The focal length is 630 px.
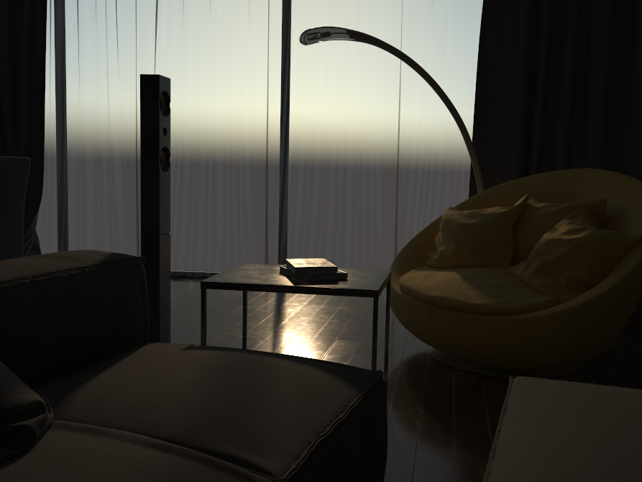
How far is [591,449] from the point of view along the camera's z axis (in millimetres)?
1184

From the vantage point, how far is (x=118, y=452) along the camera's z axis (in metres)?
1.16

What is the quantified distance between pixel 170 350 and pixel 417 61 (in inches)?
157

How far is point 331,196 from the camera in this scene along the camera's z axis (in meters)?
5.34

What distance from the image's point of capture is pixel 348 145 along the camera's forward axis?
523 cm

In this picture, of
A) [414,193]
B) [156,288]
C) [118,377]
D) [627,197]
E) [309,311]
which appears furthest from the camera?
[414,193]

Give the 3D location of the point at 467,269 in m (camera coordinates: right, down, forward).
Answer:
(0.77, 0.15, 3.28)

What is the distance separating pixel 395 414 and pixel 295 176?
3.13 metres

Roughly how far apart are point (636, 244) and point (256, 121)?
3.40m

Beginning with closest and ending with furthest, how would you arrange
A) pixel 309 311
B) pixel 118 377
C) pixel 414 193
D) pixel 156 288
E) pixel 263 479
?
pixel 263 479
pixel 118 377
pixel 156 288
pixel 309 311
pixel 414 193

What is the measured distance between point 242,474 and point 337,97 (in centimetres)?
444

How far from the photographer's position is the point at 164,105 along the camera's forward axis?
2418mm

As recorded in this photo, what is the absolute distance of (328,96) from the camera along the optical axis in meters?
5.24

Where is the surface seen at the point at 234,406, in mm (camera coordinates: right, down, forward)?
(-185, 357, 1398)

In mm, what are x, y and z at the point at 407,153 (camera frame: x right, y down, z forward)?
(723, -732, 5248)

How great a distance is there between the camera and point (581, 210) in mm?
3095

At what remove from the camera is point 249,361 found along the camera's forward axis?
1.69m

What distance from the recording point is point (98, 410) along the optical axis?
1370mm

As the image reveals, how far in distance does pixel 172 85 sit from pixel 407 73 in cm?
196

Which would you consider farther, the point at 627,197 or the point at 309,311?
the point at 309,311

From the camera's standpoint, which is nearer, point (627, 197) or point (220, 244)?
point (627, 197)

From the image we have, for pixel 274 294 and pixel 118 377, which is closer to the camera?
pixel 118 377

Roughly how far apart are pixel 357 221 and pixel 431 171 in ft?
2.47
